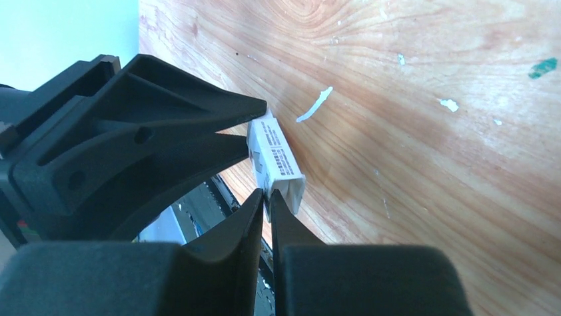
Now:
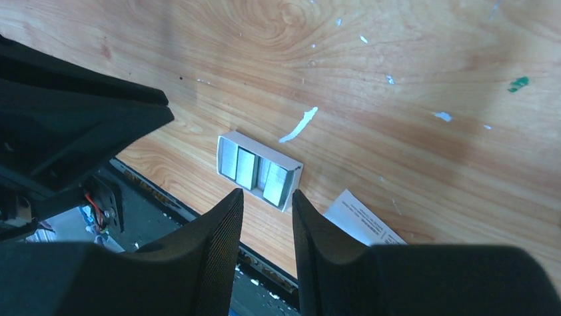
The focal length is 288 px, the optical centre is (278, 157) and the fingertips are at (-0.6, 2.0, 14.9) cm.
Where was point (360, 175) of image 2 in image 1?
[357, 165]
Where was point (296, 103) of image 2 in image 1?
[316, 81]
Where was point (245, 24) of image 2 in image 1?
[290, 2]
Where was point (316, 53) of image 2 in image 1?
[340, 29]
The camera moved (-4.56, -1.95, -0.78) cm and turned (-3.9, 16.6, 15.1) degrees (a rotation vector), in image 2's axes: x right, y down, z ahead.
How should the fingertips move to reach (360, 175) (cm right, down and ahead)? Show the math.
Match in image 1: (357, 165)
Lens distortion: small
Corrected for the turn = (357, 165) rotated by (3.9, -16.6, -15.1) degrees = (269, 136)
Shift in x = 269 - 360 = -91 px
Pixels from centre = 269 - 278 = -9 px
Depth = (focal length * move right - pixels from centre * move ahead) / shift = (288 * (-4.56) - (-9) * (-0.78)) / (-91) = (-1313.28 - 7.02) / (-91) = -1320.3 / (-91) = 14.5 cm
Right of the camera = (x - centre x) * depth / focal length = (360 - 278) * 14.5 / 288 = 4.1 cm
Down from the camera = (y - centre y) * depth / focal length = (175 - 157) * 14.5 / 288 = 0.9 cm
From the fingertips = (right, down, depth) - fingertips = (4.1, 0.9, 14.5) - (-0.6, 2.0, 14.9) = (4.7, -1.1, -0.4) cm
Would closing now pinch that exact spot? maybe
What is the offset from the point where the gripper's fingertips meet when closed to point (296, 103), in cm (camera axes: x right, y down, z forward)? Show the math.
Match in image 1: (316, 81)
Lens distortion: small
Corrected for the turn = (316, 81) rotated by (3.9, -16.6, -15.1) degrees = (208, 62)
Shift in x = 208 - 296 = -88 px
Pixels from centre = 208 - 278 = -70 px
Depth = (focal length * move right - pixels from centre * move ahead) / shift = (288 * (-4.56) - (-70) * (-0.78)) / (-88) = (-1313.28 - 54.6) / (-88) = -1367.88 / (-88) = 15.5 cm
Right of the camera = (x - centre x) * depth / focal length = (296 - 278) * 15.5 / 288 = 1.0 cm
Down from the camera = (y - centre y) * depth / focal length = (103 - 157) * 15.5 / 288 = -2.9 cm
From the fingertips = (right, down, depth) - fingertips = (1.0, -2.9, 15.5) - (-0.6, 2.0, 14.9) = (1.6, -4.9, 0.6) cm
Would closing now pinch that exact spot? no
